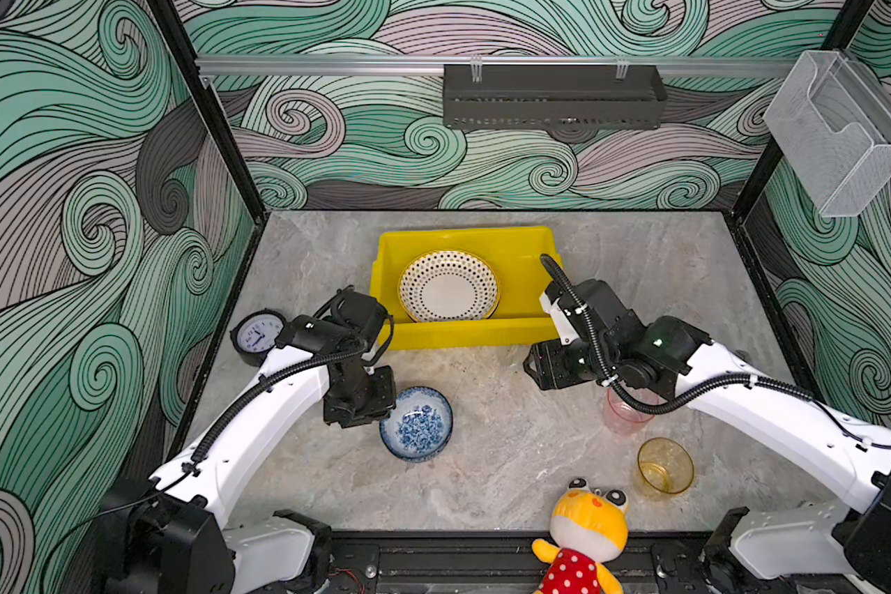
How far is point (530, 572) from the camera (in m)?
0.758
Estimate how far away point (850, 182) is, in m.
0.787
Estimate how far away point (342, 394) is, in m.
0.653
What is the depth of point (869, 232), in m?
0.878
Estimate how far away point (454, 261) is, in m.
1.082
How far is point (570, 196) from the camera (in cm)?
124.8
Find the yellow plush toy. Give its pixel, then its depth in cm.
(589, 526), 72.2 cm
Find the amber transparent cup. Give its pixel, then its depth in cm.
(664, 468), 83.8 cm
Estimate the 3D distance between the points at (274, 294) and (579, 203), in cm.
74.2
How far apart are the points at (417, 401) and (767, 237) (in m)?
0.884
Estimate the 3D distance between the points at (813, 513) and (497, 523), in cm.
43.9
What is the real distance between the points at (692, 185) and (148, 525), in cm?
119.6
